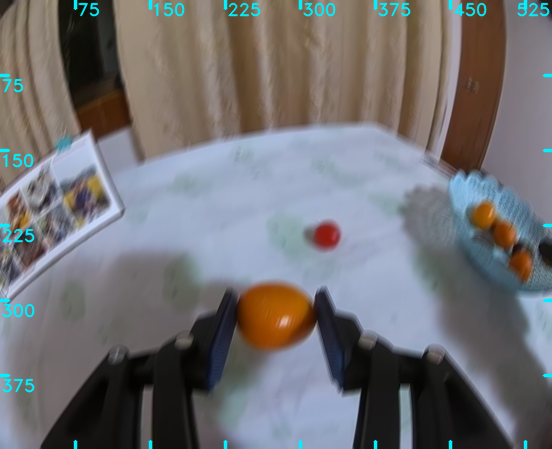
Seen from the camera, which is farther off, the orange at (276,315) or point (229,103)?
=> point (229,103)
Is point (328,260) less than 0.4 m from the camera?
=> Yes
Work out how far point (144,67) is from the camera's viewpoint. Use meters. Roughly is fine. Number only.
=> 0.42
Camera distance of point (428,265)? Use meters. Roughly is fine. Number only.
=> 0.21
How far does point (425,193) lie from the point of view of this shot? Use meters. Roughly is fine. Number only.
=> 0.31
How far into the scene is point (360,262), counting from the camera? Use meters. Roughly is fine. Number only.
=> 0.22
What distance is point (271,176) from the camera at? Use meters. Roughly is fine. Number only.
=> 0.35
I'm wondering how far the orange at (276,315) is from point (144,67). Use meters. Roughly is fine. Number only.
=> 0.63
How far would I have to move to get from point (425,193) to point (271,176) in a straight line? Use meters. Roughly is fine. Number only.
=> 0.24
